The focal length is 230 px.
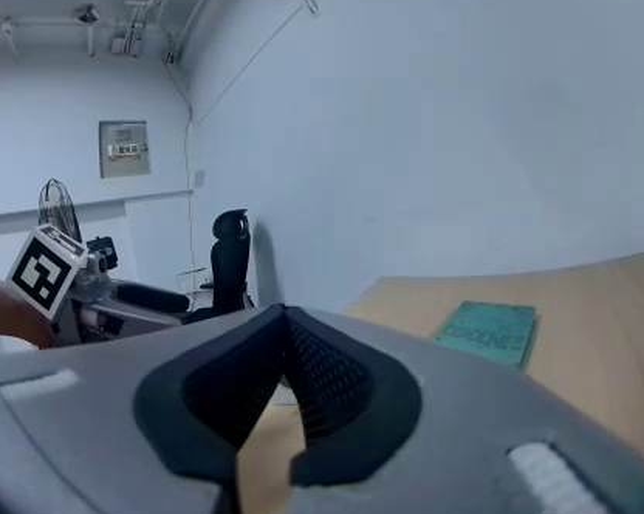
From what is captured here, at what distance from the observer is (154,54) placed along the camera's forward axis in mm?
1426

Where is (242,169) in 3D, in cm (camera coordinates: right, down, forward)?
(-53.8, -58.2, 144.5)

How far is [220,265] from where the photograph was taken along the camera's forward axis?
3.858ft

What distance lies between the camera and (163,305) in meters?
0.282

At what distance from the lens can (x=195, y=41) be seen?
4.519 feet

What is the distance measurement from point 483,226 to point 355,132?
1.926 ft

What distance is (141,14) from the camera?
0.909 meters

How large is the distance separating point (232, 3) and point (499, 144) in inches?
75.78

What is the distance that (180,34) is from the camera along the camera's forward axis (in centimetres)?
130.2

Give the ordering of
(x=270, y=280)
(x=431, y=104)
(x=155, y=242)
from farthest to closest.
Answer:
1. (x=155, y=242)
2. (x=270, y=280)
3. (x=431, y=104)

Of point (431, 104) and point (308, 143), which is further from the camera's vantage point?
point (308, 143)

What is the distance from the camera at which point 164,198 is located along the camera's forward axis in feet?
5.883

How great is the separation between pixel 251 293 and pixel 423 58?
1781mm

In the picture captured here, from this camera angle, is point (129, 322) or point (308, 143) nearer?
point (129, 322)

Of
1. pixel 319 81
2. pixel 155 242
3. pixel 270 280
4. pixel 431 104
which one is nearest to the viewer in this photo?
pixel 431 104

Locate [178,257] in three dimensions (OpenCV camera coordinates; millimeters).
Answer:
(-1305, 57, 1948)

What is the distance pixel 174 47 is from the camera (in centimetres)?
142.6

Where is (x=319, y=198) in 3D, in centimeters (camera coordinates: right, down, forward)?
(-0.8, -27.3, 109.4)

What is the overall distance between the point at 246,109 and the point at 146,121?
1220 millimetres

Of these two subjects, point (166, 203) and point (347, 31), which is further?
point (166, 203)

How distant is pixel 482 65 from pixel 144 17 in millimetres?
2487

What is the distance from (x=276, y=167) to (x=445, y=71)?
0.940 m

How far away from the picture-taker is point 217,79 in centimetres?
135.9
